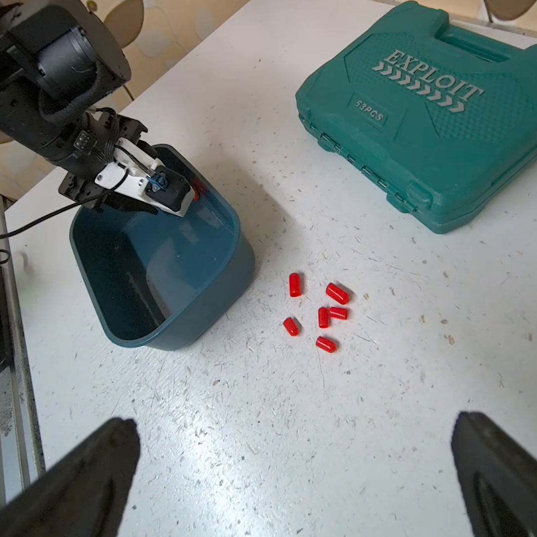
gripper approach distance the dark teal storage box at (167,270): 29 centimetres
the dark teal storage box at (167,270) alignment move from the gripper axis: left: 15 centimetres, down: 12 centimetres
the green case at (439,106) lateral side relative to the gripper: right
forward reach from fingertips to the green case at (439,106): 28 centimetres
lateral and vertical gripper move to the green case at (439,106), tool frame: right: 14 centimetres, up: 6 centimetres
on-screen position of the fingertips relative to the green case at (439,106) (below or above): below
